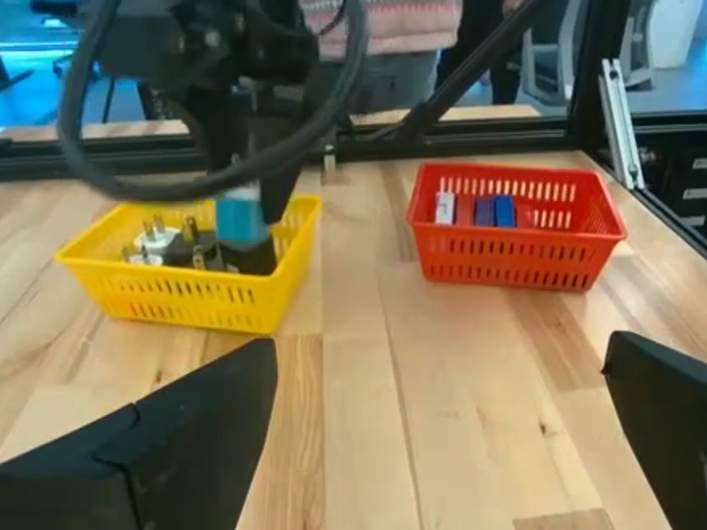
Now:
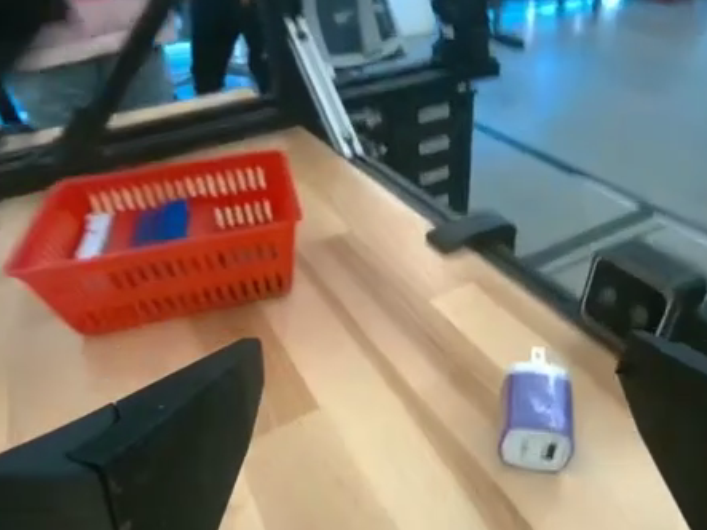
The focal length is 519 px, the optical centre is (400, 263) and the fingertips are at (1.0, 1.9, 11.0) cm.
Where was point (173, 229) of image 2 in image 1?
[501, 217]
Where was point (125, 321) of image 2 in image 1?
[458, 278]
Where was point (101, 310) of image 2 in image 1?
[448, 265]
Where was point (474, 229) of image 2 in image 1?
out of view
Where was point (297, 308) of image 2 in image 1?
[591, 306]
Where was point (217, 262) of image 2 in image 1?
[538, 253]
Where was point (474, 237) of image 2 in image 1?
out of view
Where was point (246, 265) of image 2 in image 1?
[560, 261]
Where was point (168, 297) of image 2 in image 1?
[495, 269]
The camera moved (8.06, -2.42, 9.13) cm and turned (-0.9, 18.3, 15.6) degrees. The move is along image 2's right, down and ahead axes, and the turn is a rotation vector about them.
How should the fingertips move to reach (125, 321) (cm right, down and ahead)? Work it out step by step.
In image 1: (458, 278)
Lens distortion: small
Without the rotation = (458, 278) rotated by (0.9, -18.3, -15.6) degrees = (293, 276)
Shift in x = 293 - 125 = 168 px
Pixels from centre = 293 - 400 = -107 px
Depth = (focal length * move right - pixels from centre * move ahead) / shift = (519 * 8.06 - (-107) * 9.13) / 168 = (4183.14 - (-976.91)) / 168 = 5160.05 / 168 = 30.7 cm
Right of the camera ~ -16.4 cm
Down from the camera ~ 3.5 cm
Offset = (right, down, depth) - fingertips = (-16.4, 3.5, 30.7) - (1.0, 1.9, 11.0) = (-17.4, 1.6, 19.7) cm
Would closing now pinch that exact spot? no
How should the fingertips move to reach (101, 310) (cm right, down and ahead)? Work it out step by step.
In image 1: (448, 265)
Lens distortion: small
Without the rotation = (448, 265) rotated by (0.9, -18.3, -15.6) degrees = (280, 267)
Shift in x = 280 - 101 = 179 px
Pixels from centre = 280 - 400 = -120 px
Depth = (focal length * move right - pixels from centre * move ahead) / shift = (519 * 8.06 - (-120) * 9.13) / 179 = (4183.14 - (-1095.6)) / 179 = 5278.74 / 179 = 29.5 cm
Right of the camera ~ -17.2 cm
Down from the camera ~ 2.7 cm
Offset = (right, down, depth) - fingertips = (-17.2, 2.7, 29.5) - (1.0, 1.9, 11.0) = (-18.2, 0.8, 18.5) cm
Would closing now pinch that exact spot? no
